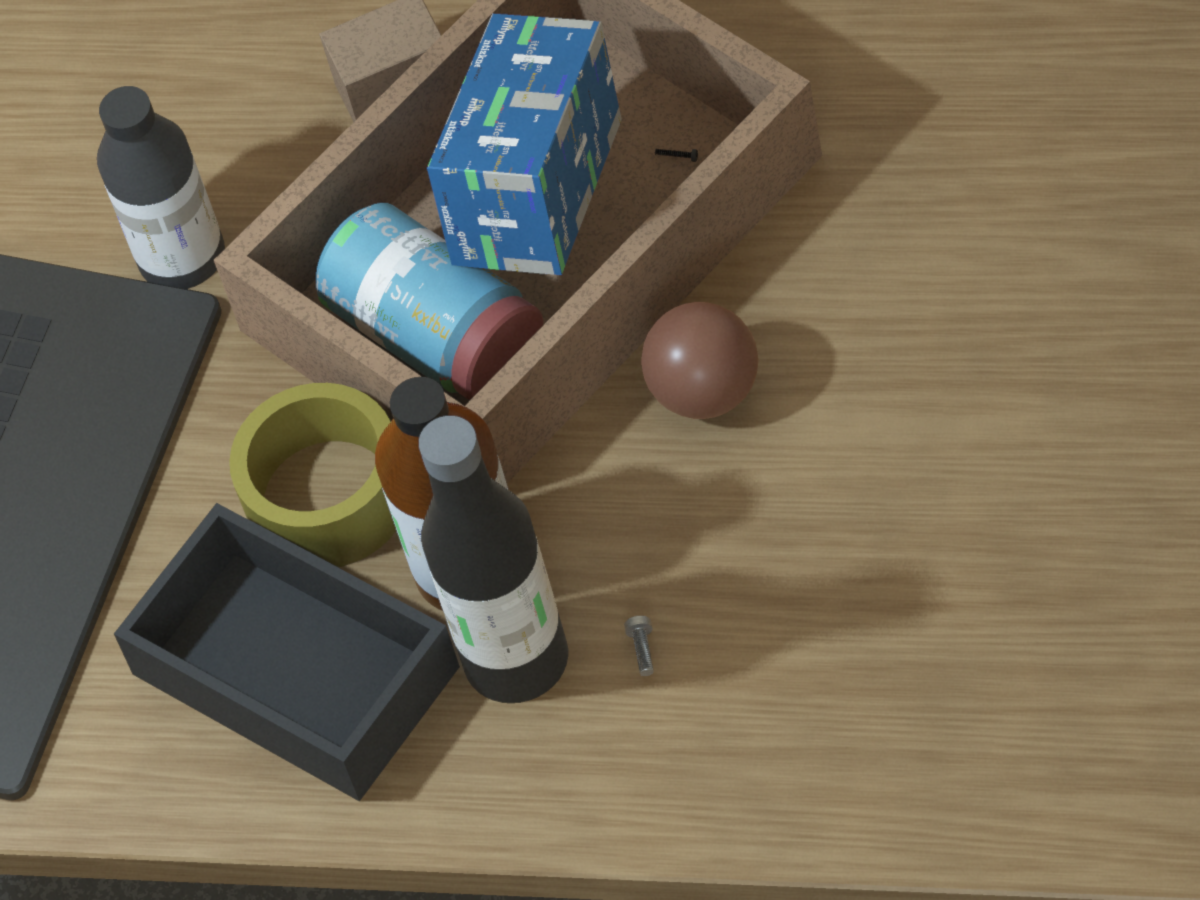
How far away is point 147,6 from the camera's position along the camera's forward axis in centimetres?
282.1

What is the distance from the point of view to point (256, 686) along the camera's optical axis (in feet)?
8.363

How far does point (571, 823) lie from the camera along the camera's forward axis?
248.0 cm

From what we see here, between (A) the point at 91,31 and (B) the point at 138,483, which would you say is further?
(A) the point at 91,31

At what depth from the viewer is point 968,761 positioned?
2466mm

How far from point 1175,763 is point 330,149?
616 mm

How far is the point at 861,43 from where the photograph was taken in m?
2.730

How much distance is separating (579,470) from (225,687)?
0.249 metres

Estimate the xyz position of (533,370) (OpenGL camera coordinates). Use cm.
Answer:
(-3.7, 4.5, -255.3)

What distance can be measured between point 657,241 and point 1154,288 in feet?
0.947

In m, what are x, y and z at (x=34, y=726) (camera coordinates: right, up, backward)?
(-0.318, -0.155, -2.545)

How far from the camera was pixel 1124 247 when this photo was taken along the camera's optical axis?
262.7cm

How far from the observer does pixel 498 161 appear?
2.536 metres

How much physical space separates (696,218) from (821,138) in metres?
0.128

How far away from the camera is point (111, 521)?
2.610 metres
